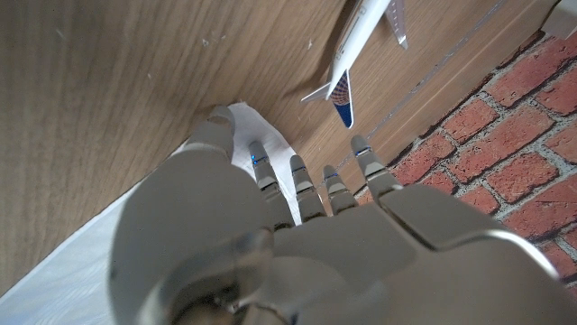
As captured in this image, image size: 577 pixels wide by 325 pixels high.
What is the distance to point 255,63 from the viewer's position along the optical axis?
13.2 cm

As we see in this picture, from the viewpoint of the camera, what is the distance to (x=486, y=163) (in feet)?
1.427

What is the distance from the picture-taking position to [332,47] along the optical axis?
0.156m

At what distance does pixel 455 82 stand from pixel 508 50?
150 mm

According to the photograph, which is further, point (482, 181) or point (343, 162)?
point (482, 181)

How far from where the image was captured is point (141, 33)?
92 millimetres

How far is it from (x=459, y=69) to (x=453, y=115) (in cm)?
18.9

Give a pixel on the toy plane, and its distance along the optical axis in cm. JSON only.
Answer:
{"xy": [361, 45], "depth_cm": 14.0}

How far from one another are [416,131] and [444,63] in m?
0.200

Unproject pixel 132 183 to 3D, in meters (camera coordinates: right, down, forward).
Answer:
(-0.112, 0.011, 0.148)

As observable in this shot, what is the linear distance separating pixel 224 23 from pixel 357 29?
86 mm

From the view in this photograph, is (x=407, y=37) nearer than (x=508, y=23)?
Yes

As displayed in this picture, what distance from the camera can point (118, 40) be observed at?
89 millimetres

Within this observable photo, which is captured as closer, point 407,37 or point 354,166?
point 407,37

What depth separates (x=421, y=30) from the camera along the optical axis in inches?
7.92

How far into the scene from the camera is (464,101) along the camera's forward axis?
0.466 metres

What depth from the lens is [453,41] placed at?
0.254 meters

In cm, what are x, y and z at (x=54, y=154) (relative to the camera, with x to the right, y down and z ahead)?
(-12.3, -0.6, 10.8)
